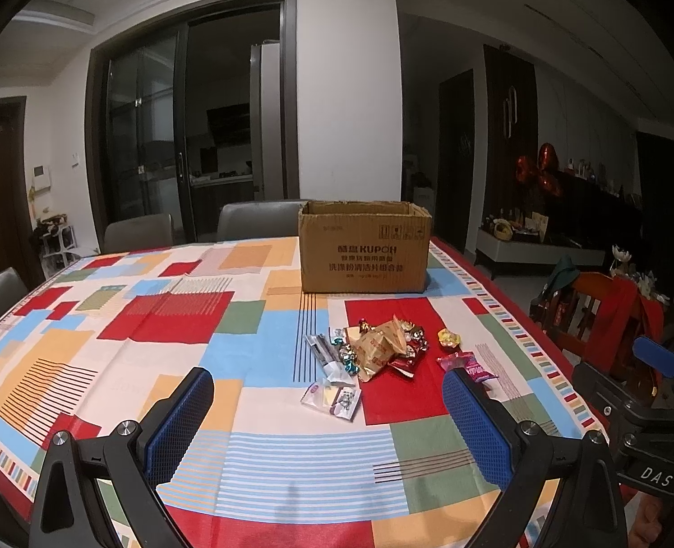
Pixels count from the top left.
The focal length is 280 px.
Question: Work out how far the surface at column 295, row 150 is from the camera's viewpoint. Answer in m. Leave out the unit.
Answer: 1.4

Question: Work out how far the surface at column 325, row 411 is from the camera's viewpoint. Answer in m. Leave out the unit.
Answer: 0.3

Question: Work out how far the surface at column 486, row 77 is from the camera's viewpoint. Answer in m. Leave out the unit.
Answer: 1.9

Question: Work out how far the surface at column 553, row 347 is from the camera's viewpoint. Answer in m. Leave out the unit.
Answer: 0.3

